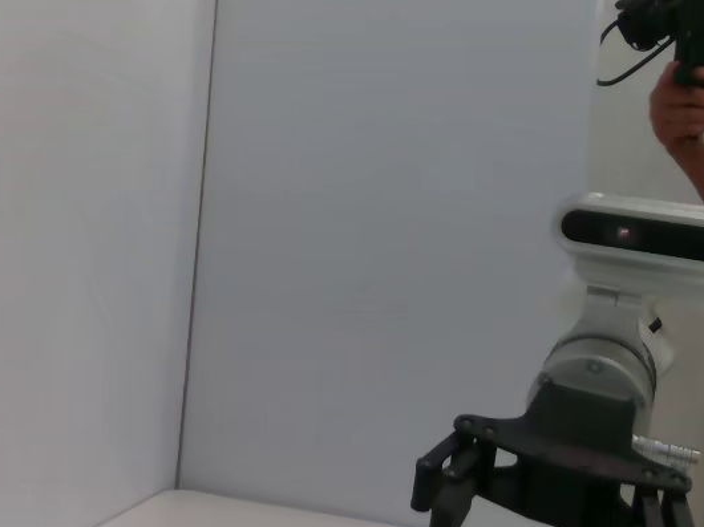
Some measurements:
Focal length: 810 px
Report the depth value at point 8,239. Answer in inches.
It's 21.5 inches away.

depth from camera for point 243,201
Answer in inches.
It's about 30.6 inches away.

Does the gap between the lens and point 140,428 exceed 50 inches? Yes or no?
no

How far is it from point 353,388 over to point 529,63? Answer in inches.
It's about 13.4 inches.

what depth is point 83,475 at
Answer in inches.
I'd estimate 27.0 inches.

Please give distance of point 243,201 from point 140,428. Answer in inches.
It's about 9.4 inches.

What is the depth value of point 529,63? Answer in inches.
28.1 inches.

